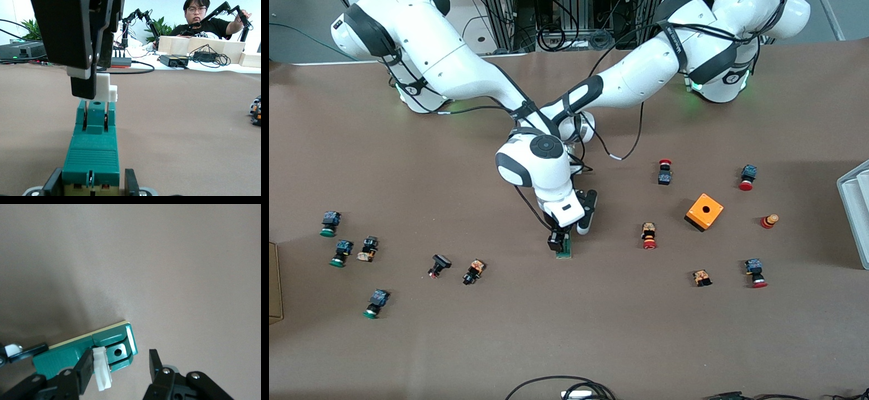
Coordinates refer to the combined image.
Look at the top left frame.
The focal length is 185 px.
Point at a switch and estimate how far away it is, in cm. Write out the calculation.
Pixel: (92, 159)
Edges: (68, 148), (117, 152)
Apparent size = sqrt((117 - 68)^2 + (152 - 148)^2) = 49 px
Real size ≈ 4.3 cm
Depth = focal length * real size / apparent size = 185 * 4.3 / 49 = 16.2 cm
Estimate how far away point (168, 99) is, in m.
0.364
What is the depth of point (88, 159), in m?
0.148
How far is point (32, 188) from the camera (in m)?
0.153
